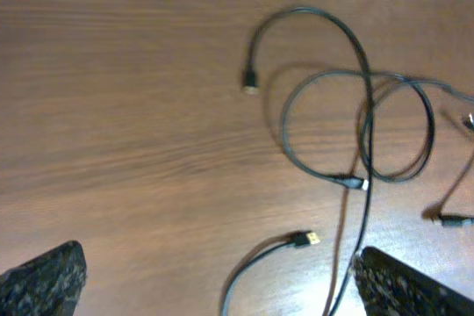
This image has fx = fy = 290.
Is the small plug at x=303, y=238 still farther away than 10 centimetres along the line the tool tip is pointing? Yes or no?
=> Yes
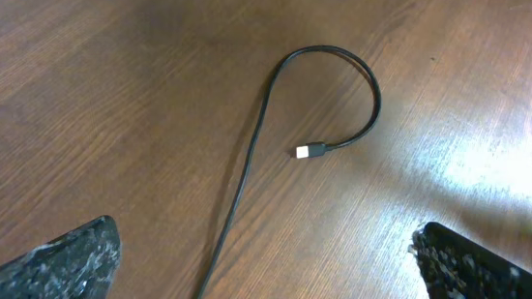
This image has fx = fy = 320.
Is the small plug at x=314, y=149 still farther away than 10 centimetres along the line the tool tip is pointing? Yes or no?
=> Yes
